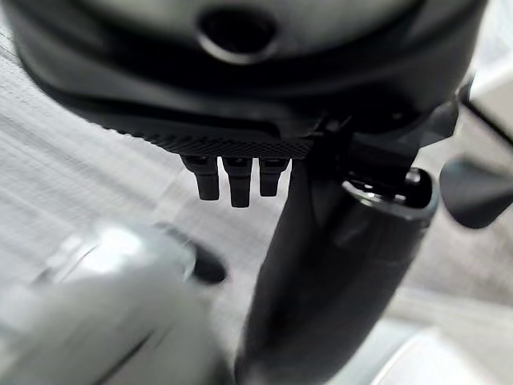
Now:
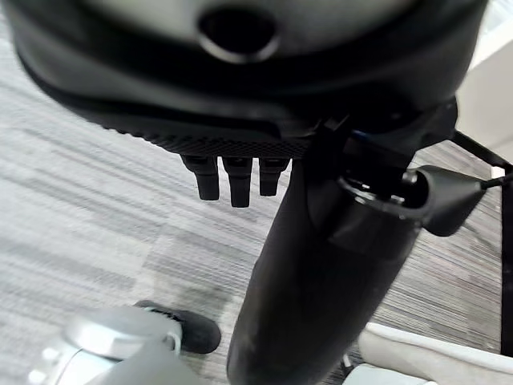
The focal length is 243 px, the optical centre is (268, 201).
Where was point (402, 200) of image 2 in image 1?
on the gripper
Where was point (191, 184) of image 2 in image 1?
hidden
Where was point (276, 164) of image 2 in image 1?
on the gripper
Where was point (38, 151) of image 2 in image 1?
hidden
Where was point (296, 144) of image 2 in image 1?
on the gripper
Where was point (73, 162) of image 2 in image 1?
hidden
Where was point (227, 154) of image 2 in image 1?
on the gripper
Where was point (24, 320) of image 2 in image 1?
[58, 213]
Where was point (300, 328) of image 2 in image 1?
on the gripper
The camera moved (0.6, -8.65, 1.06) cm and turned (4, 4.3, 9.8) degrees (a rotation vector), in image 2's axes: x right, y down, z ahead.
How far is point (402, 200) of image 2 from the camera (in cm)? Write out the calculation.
Same point in image 1: it moves with the camera, so can't triangulate
Depth ≈ 6.9 cm
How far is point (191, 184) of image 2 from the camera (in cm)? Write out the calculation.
Same point in image 1: hidden, so can't triangulate
Depth ≈ 57.8 cm
